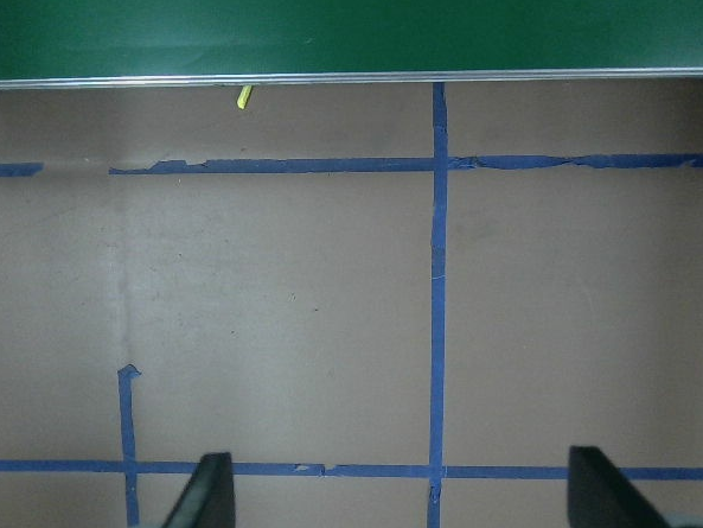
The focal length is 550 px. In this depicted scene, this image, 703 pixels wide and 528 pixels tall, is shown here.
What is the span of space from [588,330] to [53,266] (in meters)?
0.421

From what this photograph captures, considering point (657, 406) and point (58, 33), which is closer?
point (58, 33)

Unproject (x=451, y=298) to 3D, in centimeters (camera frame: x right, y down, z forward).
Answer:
(7.7, 2.7, 42.2)

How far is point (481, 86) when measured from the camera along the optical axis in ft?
1.317

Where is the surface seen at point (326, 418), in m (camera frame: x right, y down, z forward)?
(-0.020, 0.123, 0.440)

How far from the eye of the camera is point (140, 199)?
1.397 ft

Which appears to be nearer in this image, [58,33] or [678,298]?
[58,33]

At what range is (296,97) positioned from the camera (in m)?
0.410

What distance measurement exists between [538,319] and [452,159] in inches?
5.49

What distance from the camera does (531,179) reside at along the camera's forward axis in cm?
40.7

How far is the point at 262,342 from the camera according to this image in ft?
1.426

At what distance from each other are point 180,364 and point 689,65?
408 mm

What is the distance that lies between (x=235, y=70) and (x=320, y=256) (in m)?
0.150

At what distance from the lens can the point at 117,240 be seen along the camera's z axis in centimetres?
43.1

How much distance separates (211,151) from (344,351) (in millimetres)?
185

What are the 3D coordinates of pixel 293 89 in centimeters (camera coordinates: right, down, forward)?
(-4.3, -13.0, 40.9)

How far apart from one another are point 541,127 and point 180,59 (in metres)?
0.255

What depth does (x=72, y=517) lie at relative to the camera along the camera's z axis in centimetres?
46.3

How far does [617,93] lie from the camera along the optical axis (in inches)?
15.62

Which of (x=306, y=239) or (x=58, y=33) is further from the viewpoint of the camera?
(x=306, y=239)

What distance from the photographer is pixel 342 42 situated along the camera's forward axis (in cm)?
33.1
